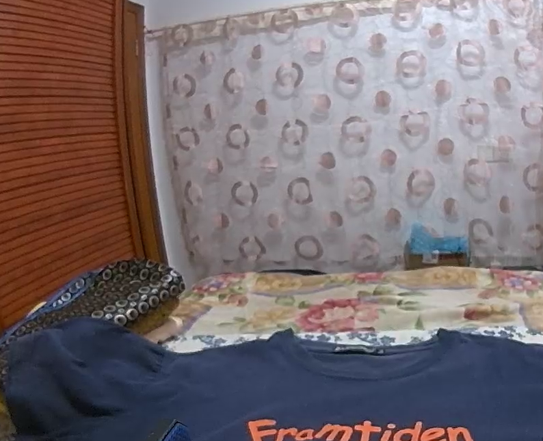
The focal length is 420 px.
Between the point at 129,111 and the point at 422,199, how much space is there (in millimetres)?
1450

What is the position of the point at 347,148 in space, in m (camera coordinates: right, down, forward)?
(0.375, -0.379, 2.138)

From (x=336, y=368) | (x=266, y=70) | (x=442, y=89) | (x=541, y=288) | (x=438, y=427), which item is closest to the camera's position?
(x=438, y=427)

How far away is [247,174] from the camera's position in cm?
231.3

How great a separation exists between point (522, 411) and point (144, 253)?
142.9cm

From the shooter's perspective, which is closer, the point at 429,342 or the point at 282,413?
the point at 282,413

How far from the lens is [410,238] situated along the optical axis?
6.844 ft

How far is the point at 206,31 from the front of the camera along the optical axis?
2237 millimetres

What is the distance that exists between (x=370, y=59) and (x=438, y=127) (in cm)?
49.4

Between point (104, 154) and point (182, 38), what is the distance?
125.4cm

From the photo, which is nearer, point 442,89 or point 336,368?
point 336,368

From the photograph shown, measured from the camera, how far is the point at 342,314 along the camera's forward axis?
1256 millimetres

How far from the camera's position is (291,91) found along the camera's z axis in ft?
7.11

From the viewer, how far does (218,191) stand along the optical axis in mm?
2383

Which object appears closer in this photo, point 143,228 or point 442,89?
point 143,228

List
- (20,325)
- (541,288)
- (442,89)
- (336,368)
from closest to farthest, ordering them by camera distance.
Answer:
(336,368)
(20,325)
(541,288)
(442,89)

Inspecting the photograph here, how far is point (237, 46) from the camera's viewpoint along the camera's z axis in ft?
7.24

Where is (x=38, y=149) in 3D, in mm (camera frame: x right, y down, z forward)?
(-667, -227, 1060)

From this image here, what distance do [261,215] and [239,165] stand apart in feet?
0.99

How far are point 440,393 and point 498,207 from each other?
1872 mm

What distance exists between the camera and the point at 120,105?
4.627 ft

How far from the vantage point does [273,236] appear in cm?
233.0

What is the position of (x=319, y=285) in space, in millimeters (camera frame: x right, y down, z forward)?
(172, 236, 1517)
